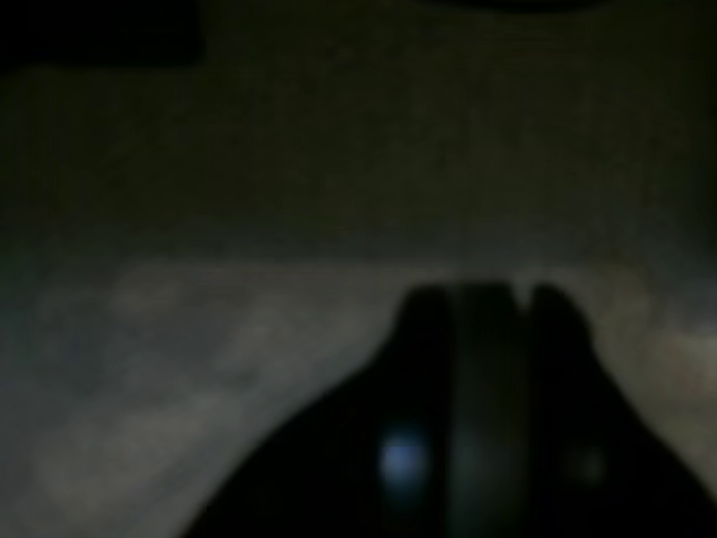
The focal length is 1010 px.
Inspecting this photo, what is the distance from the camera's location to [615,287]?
721 mm

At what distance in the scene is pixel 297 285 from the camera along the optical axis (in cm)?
77.5

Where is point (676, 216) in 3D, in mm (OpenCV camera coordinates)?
(219, -36, 689)

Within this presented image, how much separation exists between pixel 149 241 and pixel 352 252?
0.503ft

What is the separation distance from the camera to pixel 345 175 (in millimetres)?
724

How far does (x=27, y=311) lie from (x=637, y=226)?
1.572 feet

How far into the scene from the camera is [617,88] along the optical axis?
2.151ft

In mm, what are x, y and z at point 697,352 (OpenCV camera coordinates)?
(254, 62, 736)

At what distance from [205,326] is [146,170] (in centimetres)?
13.2

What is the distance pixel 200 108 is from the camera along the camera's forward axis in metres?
0.721

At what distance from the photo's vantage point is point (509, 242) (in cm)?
72.1

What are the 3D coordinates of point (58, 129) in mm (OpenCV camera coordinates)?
(-206, -94, 751)

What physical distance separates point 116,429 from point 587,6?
1.696 ft

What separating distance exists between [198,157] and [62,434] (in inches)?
12.17

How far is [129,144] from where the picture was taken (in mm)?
745

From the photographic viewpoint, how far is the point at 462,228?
2.377ft

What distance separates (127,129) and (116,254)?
103mm

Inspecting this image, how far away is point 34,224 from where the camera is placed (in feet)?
2.605
